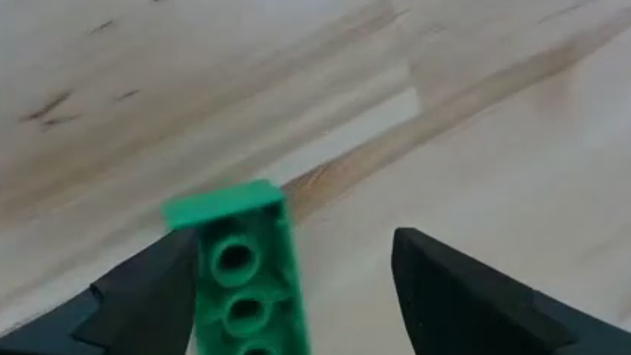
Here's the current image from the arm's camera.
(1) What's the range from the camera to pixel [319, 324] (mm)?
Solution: 172 mm
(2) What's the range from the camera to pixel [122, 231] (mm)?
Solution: 139 mm
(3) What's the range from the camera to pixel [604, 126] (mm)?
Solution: 195 mm
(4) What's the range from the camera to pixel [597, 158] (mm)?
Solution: 198 mm
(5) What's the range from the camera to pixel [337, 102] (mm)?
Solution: 153 mm
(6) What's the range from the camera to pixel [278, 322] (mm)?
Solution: 142 mm
